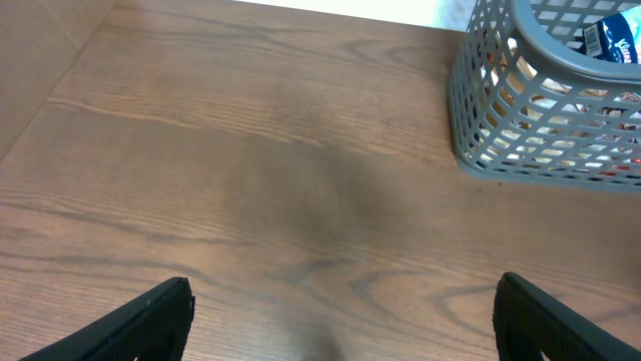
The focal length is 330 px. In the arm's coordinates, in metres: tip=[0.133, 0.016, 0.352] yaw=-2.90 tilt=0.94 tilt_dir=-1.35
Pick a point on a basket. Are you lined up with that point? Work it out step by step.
Basket: at (546, 101)
Spot straight below the gripper: (309, 339)
Error right in the picture ≈ 0.251 m
Error up in the picture ≈ 0.231 m
Picture right, in the arm's axes = (cos(yaw), sin(yaw)) = (cos(-2.90), sin(-2.90)) = (-0.971, -0.239)
Picture up, in the arm's axes = (-sin(yaw), cos(yaw)) = (0.239, -0.971)
Move = error right · picture right + error up · picture up = 0.251 · (-0.971, -0.239) + 0.231 · (0.239, -0.971) = (-0.189, -0.284) m
Target = tip + move = (0.133, 0.016) + (-0.189, -0.284) = (-0.056, -0.268) m
Distance to move = √((-0.189)² + (-0.284)²) = 0.341 m
Lined up (within 0.02 m)? 0.341 ≥ 0.02, so no
